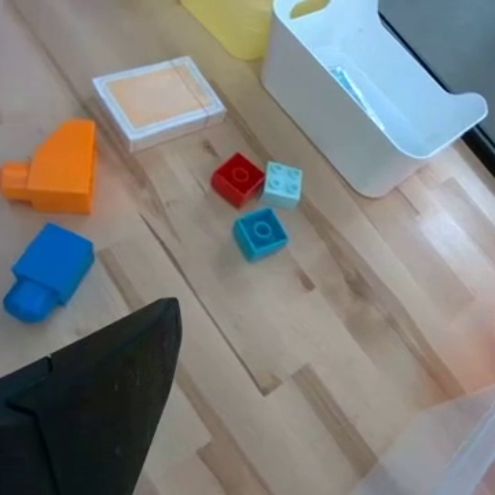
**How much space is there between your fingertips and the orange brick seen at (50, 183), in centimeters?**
27.5 cm

